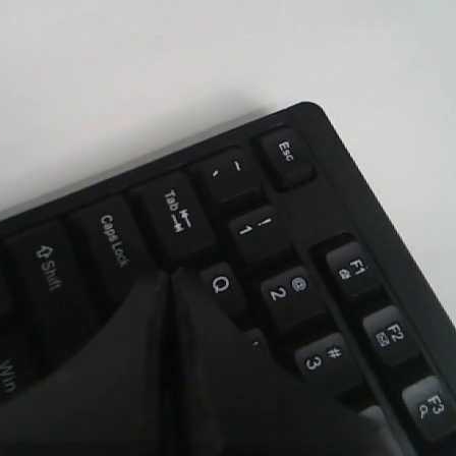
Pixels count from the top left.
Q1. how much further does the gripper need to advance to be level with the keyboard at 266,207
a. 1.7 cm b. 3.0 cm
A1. b

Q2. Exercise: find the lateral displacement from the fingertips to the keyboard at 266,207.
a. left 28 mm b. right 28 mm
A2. b

